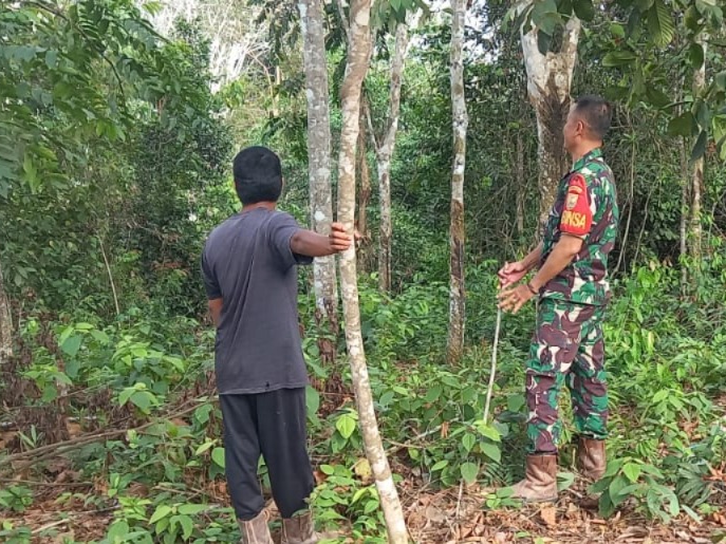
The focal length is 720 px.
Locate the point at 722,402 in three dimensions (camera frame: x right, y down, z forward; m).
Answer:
(2.29, 0.84, 4.40)

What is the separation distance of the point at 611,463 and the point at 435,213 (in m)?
8.32

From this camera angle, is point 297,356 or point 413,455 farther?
point 413,455

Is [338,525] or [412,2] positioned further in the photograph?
[412,2]

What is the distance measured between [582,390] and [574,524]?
26.5 inches

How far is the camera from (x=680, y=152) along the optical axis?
24.6 feet

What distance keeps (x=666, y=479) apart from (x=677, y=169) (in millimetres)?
5426

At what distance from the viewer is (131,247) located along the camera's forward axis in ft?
33.2

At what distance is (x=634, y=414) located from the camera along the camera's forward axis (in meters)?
4.15

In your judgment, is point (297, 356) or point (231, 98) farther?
point (231, 98)

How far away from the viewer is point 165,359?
12.9ft

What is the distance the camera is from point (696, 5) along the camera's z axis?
2855 mm

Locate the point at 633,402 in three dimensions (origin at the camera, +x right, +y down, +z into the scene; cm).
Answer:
(171, 83, 440)

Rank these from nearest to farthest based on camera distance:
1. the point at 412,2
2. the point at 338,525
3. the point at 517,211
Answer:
the point at 338,525 → the point at 412,2 → the point at 517,211

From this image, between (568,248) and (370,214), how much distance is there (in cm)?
913

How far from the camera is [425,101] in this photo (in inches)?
417

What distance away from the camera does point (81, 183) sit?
8.31 metres

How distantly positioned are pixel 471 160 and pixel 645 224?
2405 millimetres

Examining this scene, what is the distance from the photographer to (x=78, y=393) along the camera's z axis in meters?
4.42

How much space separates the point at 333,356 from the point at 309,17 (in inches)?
96.3

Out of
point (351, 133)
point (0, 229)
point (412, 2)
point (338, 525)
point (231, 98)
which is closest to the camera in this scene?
point (351, 133)

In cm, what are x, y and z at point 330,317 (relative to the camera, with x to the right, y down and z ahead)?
(-22, 32, 508)

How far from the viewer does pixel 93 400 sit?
4.27 metres
